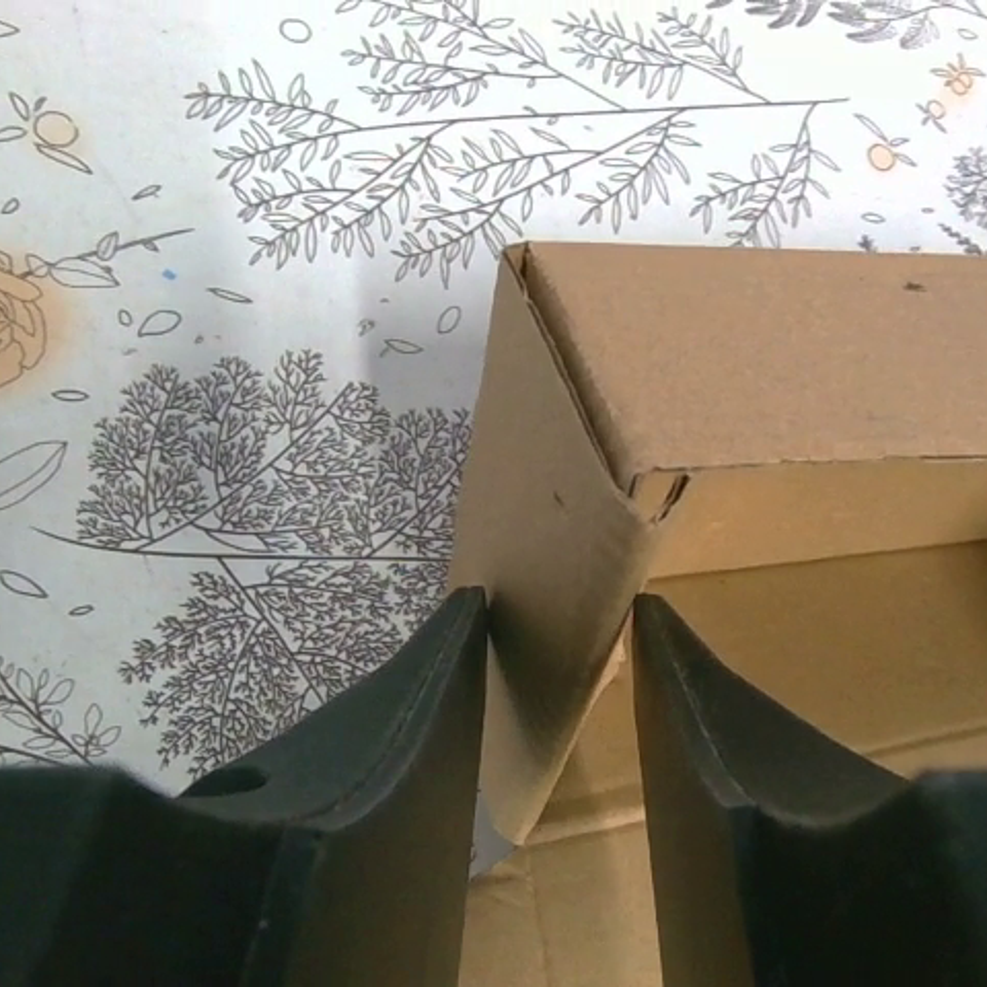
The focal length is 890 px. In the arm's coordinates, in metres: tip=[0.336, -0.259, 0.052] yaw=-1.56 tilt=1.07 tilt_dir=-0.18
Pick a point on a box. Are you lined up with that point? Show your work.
Box: pixel (872, 447)
Going straight down, the gripper lands at: (495, 622)
Gap right in the picture ≈ 0.022 m
Gap up in the picture ≈ 0.019 m
Picture right, in the arm's axes = (cos(yaw), sin(yaw)) = (cos(-1.56), sin(-1.56)) = (0.011, -1.000)
Picture up, in the arm's axes = (-sin(yaw), cos(yaw)) = (1.000, 0.011)
Move = gap right · picture right + gap up · picture up = 0.022 · (0.011, -1.000) + 0.019 · (1.000, 0.011) = (0.019, -0.022) m
New position = tip + move = (0.336, -0.259) + (0.019, -0.022) = (0.355, -0.281) m
Distance to move = √(0.019² + (-0.022)²) = 0.029 m
Lined up (within 0.02 m)? 0.029 ≥ 0.02, so no
